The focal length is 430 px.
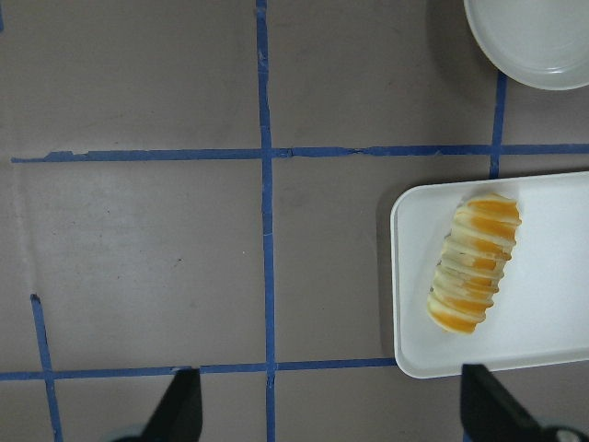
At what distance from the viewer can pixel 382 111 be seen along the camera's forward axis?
0.426 m

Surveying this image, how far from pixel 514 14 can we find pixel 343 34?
16.5 centimetres

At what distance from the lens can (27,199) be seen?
42.6 cm

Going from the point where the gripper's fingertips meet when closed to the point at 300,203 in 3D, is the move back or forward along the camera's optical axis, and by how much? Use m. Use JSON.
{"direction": "forward", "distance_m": 0.283}

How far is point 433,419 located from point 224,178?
378mm

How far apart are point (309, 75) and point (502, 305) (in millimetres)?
328

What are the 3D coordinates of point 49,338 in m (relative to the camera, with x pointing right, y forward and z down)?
(-0.267, 0.462, 0.126)

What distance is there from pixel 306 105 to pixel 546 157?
25.8cm

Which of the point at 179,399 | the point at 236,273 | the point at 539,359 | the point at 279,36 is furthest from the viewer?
the point at 539,359

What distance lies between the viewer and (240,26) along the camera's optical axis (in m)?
0.400

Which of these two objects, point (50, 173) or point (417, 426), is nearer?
point (50, 173)

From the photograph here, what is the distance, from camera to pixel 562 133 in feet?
1.449

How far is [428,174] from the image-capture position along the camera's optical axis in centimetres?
44.4

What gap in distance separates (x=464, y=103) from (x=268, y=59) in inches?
7.87

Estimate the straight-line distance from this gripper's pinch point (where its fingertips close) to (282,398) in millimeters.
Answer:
367

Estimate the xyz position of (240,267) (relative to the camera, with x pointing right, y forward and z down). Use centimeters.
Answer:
(-5.9, 45.6, 4.8)

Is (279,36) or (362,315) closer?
(279,36)

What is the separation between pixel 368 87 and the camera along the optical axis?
42.0 centimetres

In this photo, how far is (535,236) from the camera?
0.463m

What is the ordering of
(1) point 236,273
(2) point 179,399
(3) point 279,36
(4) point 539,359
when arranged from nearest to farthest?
(2) point 179,399 → (3) point 279,36 → (1) point 236,273 → (4) point 539,359

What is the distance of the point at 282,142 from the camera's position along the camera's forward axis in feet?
1.403

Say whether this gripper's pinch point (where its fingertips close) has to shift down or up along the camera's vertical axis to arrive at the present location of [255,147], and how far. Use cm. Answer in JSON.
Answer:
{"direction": "up", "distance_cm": 13.2}

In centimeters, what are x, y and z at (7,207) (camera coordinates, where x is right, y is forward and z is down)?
(-28.9, 42.7, -1.5)

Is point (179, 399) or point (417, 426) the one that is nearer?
point (179, 399)

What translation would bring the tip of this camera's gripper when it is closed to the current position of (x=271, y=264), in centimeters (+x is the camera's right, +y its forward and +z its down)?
(-3.9, 29.7, -1.3)

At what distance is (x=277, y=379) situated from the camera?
0.490 meters

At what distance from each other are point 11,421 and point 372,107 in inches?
20.73
